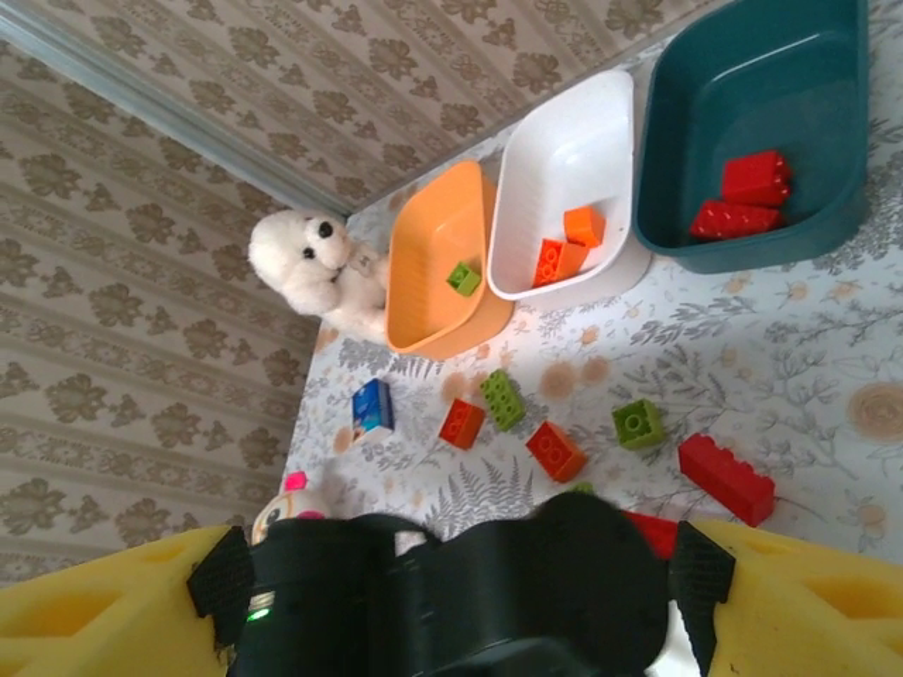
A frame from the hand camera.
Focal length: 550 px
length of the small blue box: 3.1 inches
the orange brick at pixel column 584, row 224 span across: 1.6 inches
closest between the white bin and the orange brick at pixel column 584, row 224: the orange brick
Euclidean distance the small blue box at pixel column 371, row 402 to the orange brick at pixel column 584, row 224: 13.5 inches
